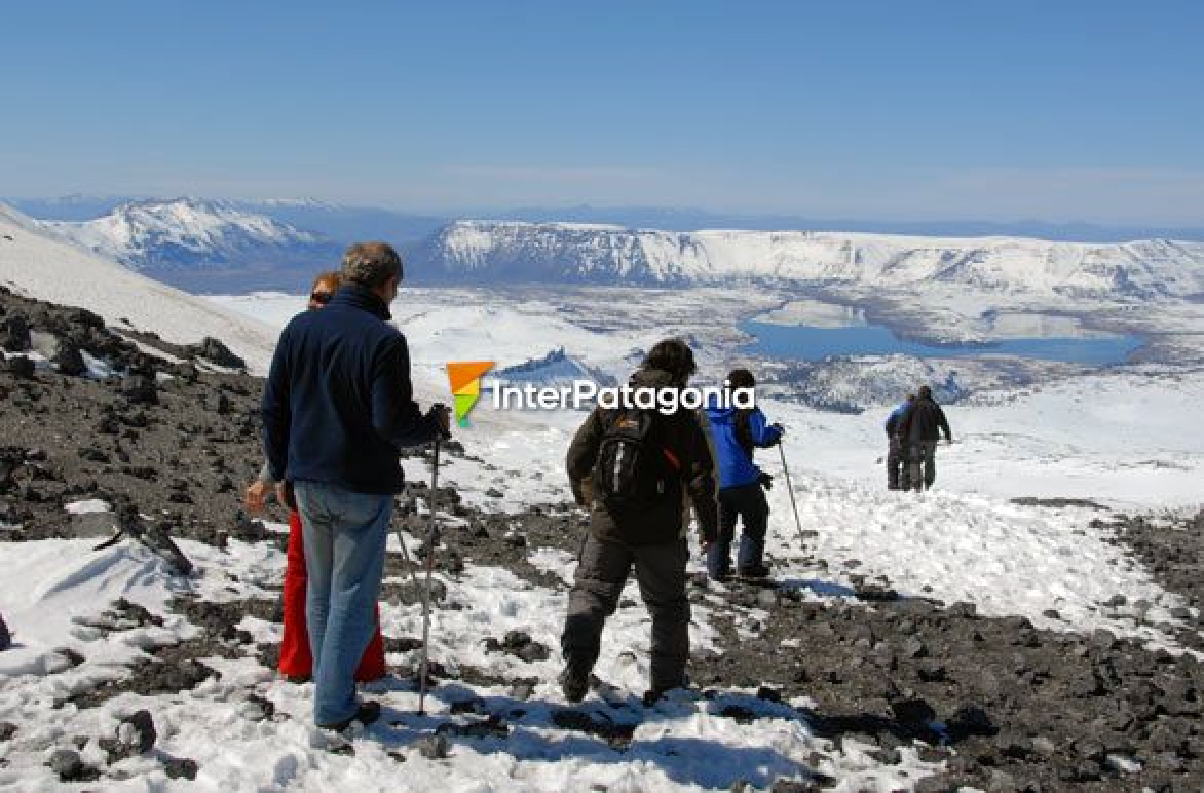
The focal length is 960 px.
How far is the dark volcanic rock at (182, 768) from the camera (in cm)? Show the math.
Opposite edges: (163, 767), (199, 769)
Actual span ≈ 19.4 cm
Span in pixels = √((199 - 163)² + (769 - 767)²) = 36 px
Distance = focal length · actual span / span in pixels = 960 · 19.4 / 36 = 517.3 cm
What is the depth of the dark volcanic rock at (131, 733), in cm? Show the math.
Opposite edges: (98, 745), (154, 721)
Actual span ≈ 33.7 cm
Span in pixels = √((154 - 98)² + (745 - 721)²) = 61 px
Distance = focal length · actual span / span in pixels = 960 · 33.7 / 61 = 530.4 cm
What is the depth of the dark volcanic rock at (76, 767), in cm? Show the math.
Opposite edges: (55, 750), (91, 780)
Actual span ≈ 25.1 cm
Span in pixels = √((91 - 55)² + (780 - 750)²) = 47 px
Distance = focal length · actual span / span in pixels = 960 · 25.1 / 47 = 512.7 cm
